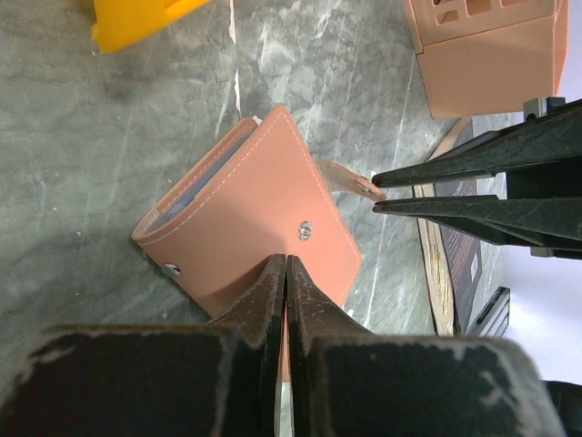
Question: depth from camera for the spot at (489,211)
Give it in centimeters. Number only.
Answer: 14.0

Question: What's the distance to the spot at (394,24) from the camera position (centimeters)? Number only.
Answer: 24.8

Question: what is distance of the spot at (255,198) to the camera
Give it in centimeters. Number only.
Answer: 13.7

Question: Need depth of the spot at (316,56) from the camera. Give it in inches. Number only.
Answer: 7.4

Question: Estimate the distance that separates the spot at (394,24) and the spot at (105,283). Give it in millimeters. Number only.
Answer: 246

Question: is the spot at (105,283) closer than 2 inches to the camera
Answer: No

